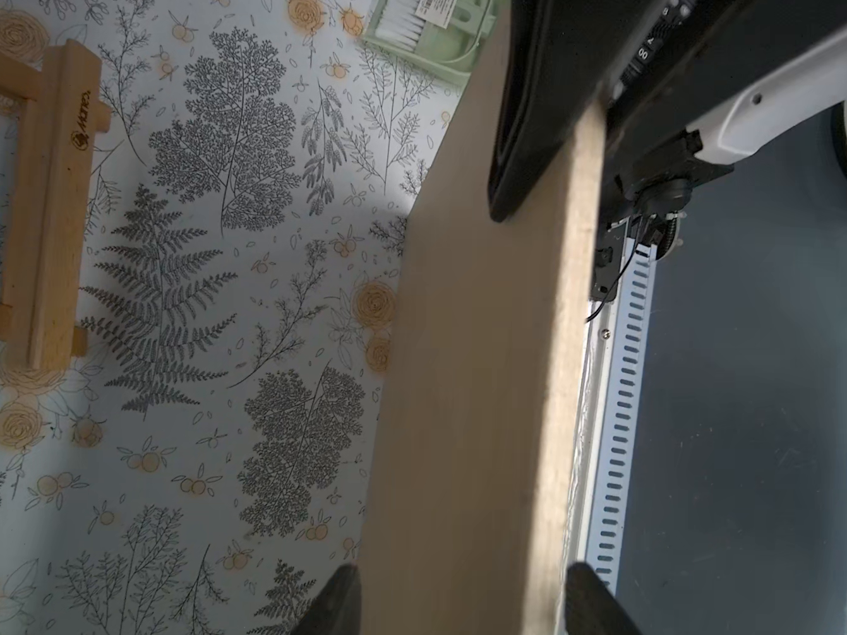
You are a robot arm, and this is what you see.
Q1. Determine the displacement, expressed in the gripper frame, that brings the fingertips to the wooden easel seen at (x=66, y=115). Use a full sentence.
A1. I can touch the wooden easel seen at (x=66, y=115) with my fingertips by moving 24.3 centimeters left, 8.6 centimeters up and 23.2 centimeters forward.

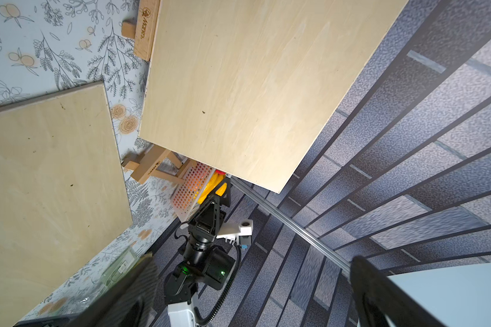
Q2. Determine the displacement, expressed in the gripper frame, that brings the fingertips to the plywood board seen at (x=265, y=46). Use a full sentence.
A2. I can touch the plywood board seen at (x=265, y=46) with my fingertips by moving 1.8 centimeters right, 8.6 centimeters up and 21.9 centimeters forward.

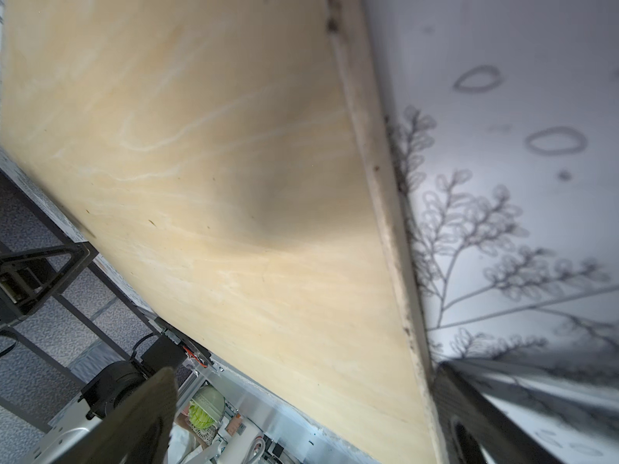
Q3. Determine the displacement, expressed in the gripper frame, that brings the fingertips to the board seen at (x=176, y=121). Use a full sentence.
A3. I can touch the board seen at (x=176, y=121) with my fingertips by moving 4.1 centimeters left, 8.1 centimeters up and 2.6 centimeters forward.

